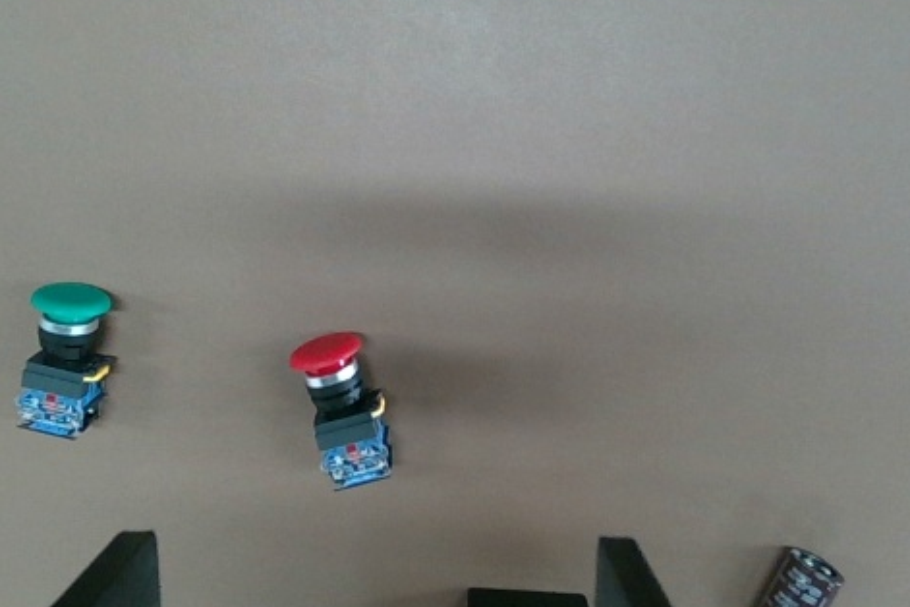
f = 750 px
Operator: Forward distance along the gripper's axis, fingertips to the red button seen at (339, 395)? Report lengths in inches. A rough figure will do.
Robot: 9 in
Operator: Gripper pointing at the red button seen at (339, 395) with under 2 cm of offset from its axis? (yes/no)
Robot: no
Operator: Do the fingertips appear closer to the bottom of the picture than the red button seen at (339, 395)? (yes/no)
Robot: yes
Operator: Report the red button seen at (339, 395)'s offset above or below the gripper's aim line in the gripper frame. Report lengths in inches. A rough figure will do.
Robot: down by 1 in
